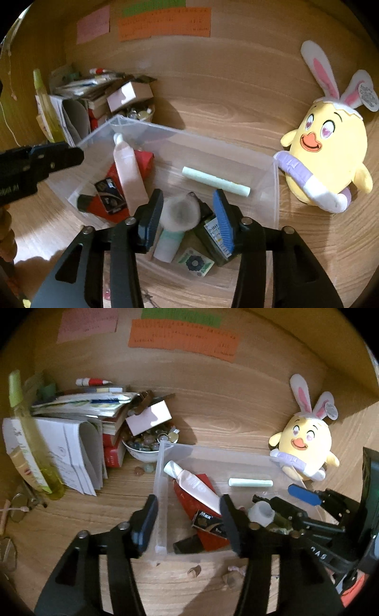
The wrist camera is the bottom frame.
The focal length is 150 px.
The range from the camera to the pink tube located at [197, 488] is 206 millimeters.
Along the optical axis, the yellow chick plush located at [305, 443] is offset behind the small pink box located at [148, 418] by 34 millimeters.
The nearer to the camera, of point [244, 457] and the red box located at [190, 499], is the red box located at [190, 499].
The picture puts point [260, 515] at a depth of 184 millimeters.
